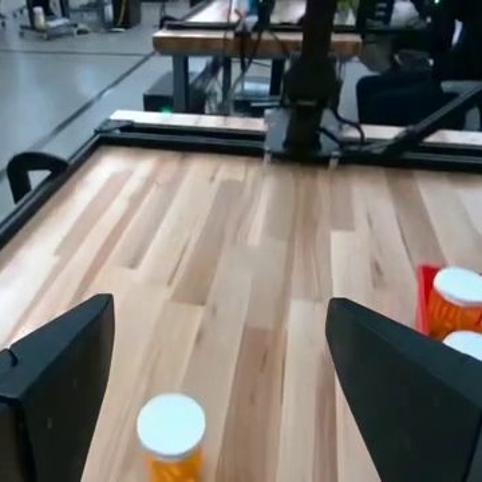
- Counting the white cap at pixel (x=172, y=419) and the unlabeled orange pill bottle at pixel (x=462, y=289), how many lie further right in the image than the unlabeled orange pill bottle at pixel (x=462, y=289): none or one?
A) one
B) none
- B)
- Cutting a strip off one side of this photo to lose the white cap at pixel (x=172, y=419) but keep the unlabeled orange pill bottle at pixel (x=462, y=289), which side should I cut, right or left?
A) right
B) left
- B)
